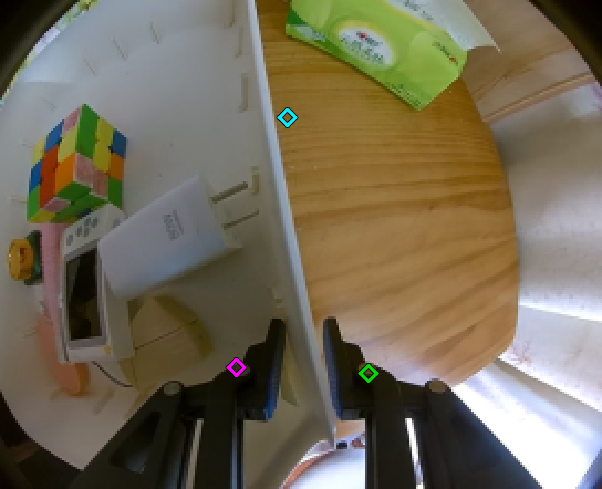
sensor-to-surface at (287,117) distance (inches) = 5.1
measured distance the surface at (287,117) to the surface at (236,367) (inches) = 5.7
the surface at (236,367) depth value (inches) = 3.0
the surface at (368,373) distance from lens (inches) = 2.9
